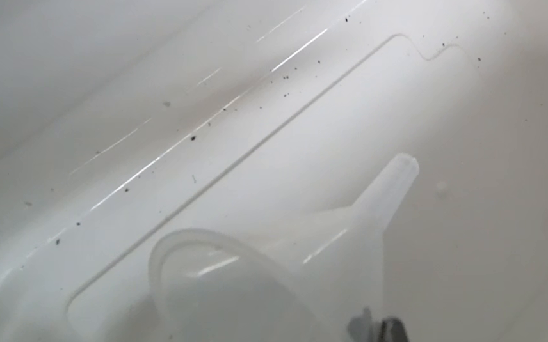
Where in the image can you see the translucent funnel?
(253,300)

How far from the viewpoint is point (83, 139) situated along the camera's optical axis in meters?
0.188

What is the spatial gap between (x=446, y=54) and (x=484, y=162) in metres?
0.054

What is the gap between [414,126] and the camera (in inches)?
7.64

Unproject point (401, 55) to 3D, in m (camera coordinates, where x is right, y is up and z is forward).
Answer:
(0.059, 0.051, 0.191)

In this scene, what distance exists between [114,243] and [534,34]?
0.204 m

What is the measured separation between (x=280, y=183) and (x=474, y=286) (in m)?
0.105

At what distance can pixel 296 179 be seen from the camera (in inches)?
7.62

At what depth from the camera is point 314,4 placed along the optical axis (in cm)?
18.9

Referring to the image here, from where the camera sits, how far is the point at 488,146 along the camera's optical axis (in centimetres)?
19.7

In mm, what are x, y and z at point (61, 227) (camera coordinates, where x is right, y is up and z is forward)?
(-75, -17, 190)

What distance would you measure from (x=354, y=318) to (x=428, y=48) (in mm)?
116

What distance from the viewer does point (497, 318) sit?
0.661 ft

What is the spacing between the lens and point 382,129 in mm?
194

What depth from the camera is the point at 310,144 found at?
193mm
